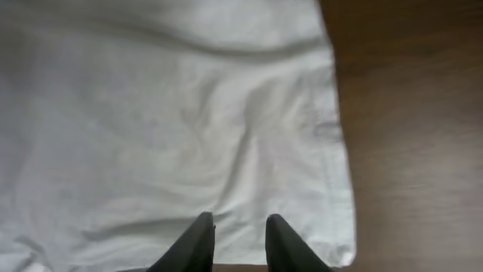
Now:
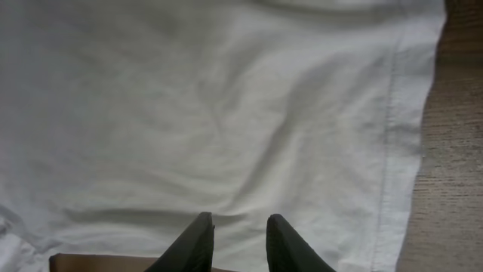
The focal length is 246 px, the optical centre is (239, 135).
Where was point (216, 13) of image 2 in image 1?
[187, 61]
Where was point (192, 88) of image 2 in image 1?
[176, 115]
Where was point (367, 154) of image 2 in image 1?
[308, 147]
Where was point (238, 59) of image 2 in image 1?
[205, 90]
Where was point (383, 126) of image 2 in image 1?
[313, 124]
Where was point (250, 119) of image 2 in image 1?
[220, 131]
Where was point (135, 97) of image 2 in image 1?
[136, 126]
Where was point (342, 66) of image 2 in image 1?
[275, 86]
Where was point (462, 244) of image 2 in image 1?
[394, 209]
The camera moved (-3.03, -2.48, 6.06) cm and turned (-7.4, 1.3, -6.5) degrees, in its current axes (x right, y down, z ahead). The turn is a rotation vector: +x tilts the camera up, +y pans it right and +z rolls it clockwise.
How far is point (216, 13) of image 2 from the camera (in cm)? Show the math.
In image 1: (187, 61)
Lens distortion: small
Without the rotation = (187, 61) rotated by (7.4, -1.3, 6.5) degrees = (189, 18)
Disparity in x = 189 - 216 = -27 px
Pixels from centre = 189 - 239 = -50 px
Depth = (focal length * move right - pixels from centre * move ahead) / disparity = (246 * (-3.03) - (-50) * 6.06) / (-27) = (-745.38 - (-303)) / (-27) = -442.38 / (-27) = 16.4 cm
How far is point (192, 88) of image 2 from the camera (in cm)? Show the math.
In image 1: (176, 115)
Lens distortion: small
Without the rotation = (176, 115) rotated by (7.4, -1.3, 6.5) degrees = (173, 75)
Disparity in x = 173 - 192 = -19 px
Pixels from centre = 173 - 239 = -66 px
Depth = (focal length * move right - pixels from centre * move ahead) / disparity = (246 * (-3.03) - (-66) * 6.06) / (-19) = (-745.38 - (-399.96)) / (-19) = -345.42 / (-19) = 18.2 cm
